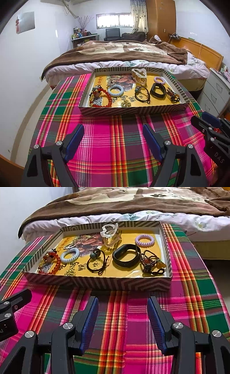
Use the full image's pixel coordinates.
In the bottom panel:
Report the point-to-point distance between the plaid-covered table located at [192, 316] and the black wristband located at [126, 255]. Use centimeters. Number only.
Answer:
18.9
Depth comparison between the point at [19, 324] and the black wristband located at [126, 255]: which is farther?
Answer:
black wristband located at [126, 255]
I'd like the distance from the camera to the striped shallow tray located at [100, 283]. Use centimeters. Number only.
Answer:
22.6
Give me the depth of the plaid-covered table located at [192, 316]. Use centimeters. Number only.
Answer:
17.6
